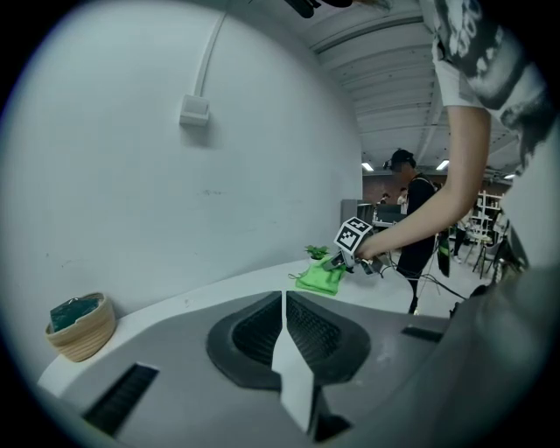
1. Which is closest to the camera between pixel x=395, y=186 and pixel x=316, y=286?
pixel x=316, y=286
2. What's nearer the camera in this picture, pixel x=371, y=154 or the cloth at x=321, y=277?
the cloth at x=321, y=277
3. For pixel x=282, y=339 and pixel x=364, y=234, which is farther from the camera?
pixel x=364, y=234
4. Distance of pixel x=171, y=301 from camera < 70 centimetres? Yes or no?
yes
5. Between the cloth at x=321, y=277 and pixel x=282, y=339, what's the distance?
25.0 centimetres
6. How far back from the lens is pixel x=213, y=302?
33.0 centimetres
